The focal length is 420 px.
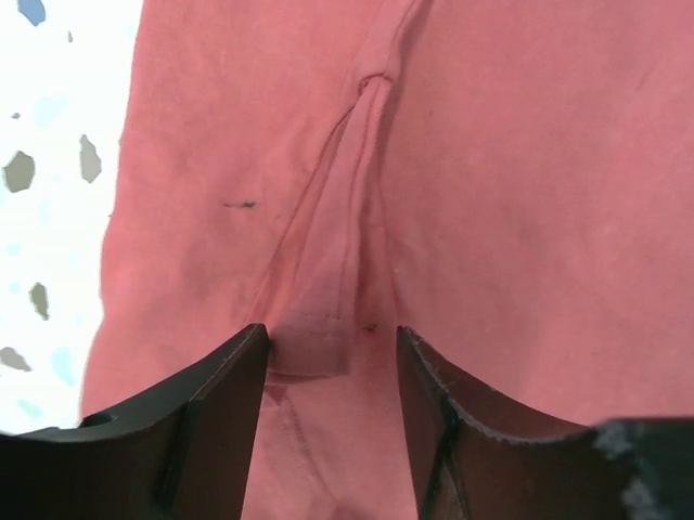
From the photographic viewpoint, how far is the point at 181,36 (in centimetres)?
16.7

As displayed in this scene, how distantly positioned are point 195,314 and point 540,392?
15.2cm

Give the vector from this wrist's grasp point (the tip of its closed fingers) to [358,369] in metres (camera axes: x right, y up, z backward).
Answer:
(0.010, -0.019, -0.026)

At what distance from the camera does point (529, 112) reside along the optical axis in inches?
5.91

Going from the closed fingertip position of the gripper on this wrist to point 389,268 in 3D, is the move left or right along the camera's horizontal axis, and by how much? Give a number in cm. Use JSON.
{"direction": "right", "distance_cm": 2.2}

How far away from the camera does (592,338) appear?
0.164 m

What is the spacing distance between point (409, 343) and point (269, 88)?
0.113 metres

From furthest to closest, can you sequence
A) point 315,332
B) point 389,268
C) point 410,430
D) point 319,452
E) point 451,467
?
point 319,452 > point 389,268 > point 315,332 > point 410,430 > point 451,467

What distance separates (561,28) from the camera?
14.4 centimetres

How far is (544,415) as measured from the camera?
0.241 ft

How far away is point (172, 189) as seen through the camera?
0.181 m

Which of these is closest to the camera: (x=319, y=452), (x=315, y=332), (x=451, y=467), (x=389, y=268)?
(x=451, y=467)

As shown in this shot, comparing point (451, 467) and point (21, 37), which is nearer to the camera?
point (451, 467)

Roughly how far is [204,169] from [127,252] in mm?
55

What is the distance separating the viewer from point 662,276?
0.154 metres

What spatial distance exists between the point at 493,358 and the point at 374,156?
0.093m

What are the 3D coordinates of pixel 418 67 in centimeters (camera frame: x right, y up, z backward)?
(2.4, 7.2, -15.5)

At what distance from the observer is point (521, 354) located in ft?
0.556

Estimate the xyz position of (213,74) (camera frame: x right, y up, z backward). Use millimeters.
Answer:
(-56, 76, -168)

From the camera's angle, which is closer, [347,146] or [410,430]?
[410,430]

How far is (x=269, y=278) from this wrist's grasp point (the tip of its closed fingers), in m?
0.047

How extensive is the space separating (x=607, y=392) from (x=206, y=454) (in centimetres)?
15.6

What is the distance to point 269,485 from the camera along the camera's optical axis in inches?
7.85

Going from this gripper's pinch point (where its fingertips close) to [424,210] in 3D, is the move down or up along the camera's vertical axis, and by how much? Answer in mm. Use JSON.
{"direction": "up", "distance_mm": 45}

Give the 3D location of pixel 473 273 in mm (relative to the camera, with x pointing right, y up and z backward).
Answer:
(46, -4, -162)

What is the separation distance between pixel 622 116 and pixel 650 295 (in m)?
0.066

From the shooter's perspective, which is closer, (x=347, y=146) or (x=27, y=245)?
(x=347, y=146)
